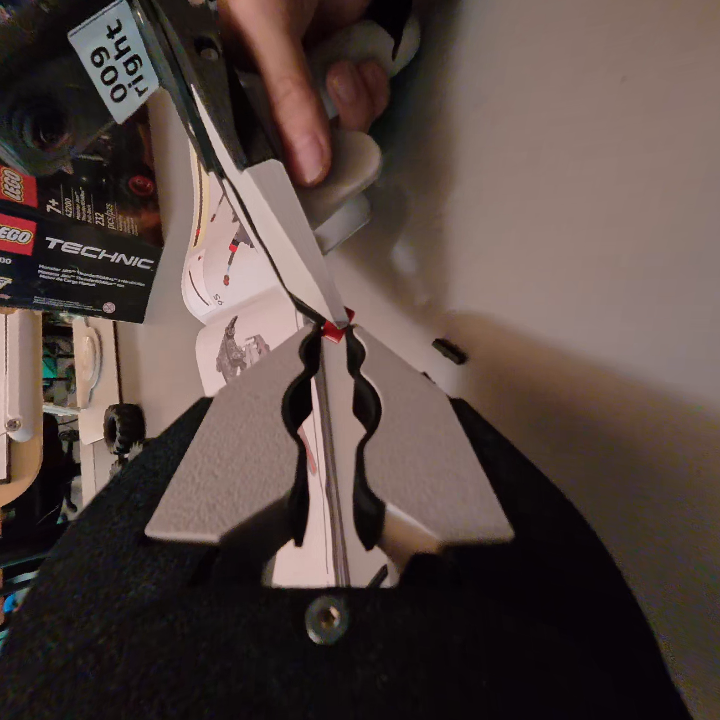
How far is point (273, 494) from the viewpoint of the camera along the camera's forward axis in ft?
0.229

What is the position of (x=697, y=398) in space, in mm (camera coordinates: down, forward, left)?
(13, 127, -107)

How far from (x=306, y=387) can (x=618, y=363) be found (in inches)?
4.43

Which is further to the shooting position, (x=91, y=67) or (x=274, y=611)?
(x=91, y=67)

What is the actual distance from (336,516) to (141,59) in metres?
0.254

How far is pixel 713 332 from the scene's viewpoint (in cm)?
12.6

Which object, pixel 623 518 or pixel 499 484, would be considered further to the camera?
pixel 623 518

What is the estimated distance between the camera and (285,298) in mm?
233

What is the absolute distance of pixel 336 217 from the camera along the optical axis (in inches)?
6.98

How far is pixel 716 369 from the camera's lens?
0.125m

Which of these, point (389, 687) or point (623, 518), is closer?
point (389, 687)

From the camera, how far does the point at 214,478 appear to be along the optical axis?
7.2cm

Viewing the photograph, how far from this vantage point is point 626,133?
0.141m

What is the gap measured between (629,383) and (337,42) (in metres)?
0.185

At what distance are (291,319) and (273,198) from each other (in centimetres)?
10.3

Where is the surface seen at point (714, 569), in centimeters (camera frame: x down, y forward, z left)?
(6.6, 12.3, -10.9)

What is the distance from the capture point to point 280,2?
0.131 metres

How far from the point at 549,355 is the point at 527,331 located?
1.3cm

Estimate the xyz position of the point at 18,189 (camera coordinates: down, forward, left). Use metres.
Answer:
(-0.135, 0.272, 0.272)

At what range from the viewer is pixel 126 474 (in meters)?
0.071

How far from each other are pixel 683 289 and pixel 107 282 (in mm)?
415

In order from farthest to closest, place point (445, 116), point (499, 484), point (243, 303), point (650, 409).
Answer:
point (243, 303) → point (445, 116) → point (650, 409) → point (499, 484)

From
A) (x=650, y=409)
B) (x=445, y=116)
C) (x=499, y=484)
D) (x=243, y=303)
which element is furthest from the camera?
(x=243, y=303)
